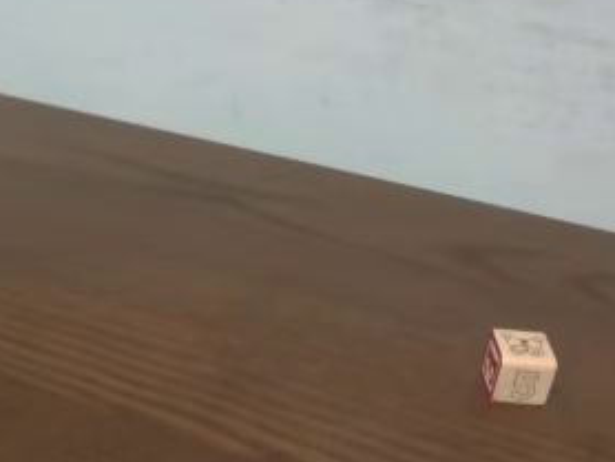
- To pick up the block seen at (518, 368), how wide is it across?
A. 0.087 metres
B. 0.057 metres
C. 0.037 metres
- C
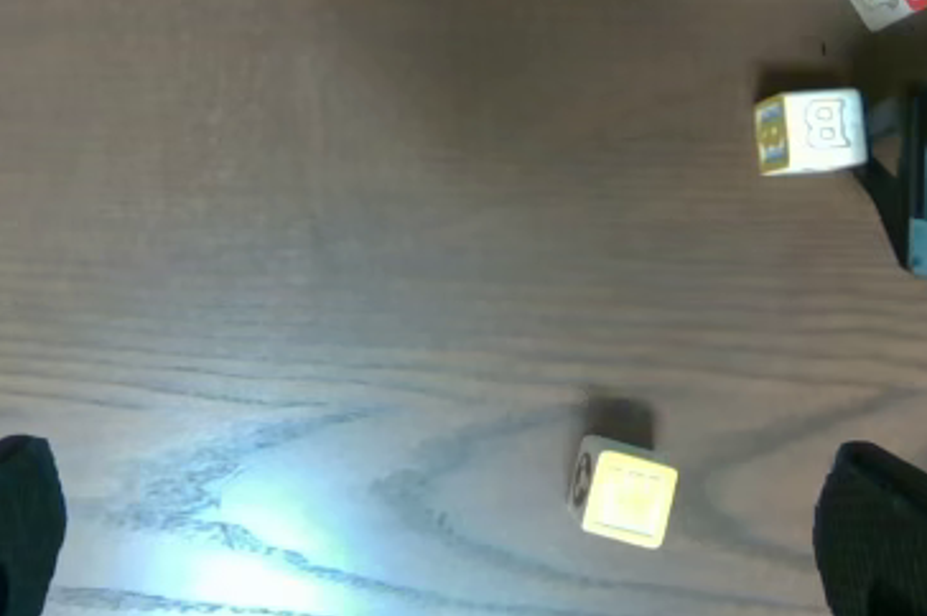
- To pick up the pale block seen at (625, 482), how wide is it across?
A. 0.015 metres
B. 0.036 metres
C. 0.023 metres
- B
